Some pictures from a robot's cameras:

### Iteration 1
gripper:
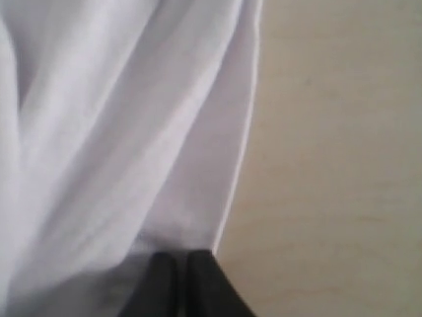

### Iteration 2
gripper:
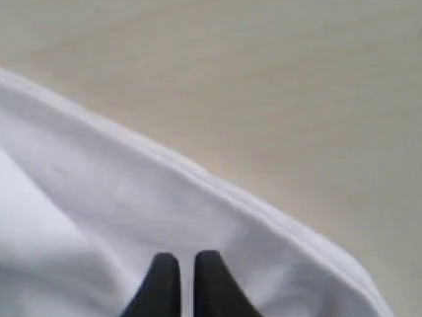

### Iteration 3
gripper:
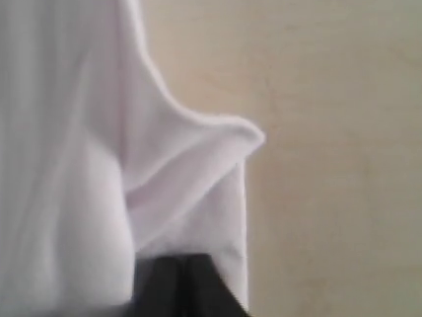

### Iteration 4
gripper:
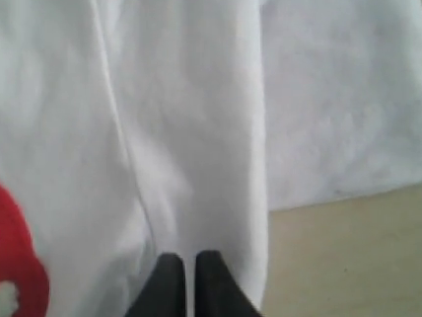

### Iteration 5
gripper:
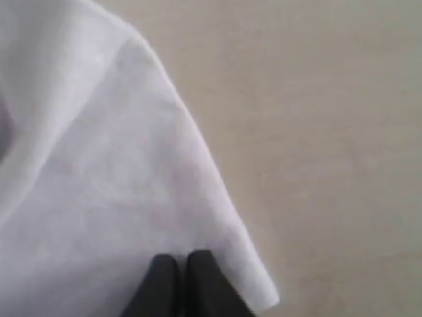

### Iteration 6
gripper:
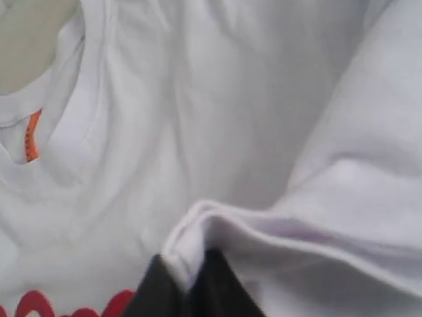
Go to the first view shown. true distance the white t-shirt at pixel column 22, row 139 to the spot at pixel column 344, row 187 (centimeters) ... 8
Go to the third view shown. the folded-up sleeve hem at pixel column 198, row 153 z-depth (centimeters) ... 11
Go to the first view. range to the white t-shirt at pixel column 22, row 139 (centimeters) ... 11
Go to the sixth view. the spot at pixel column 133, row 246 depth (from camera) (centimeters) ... 22
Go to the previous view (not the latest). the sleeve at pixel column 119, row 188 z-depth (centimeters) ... 12
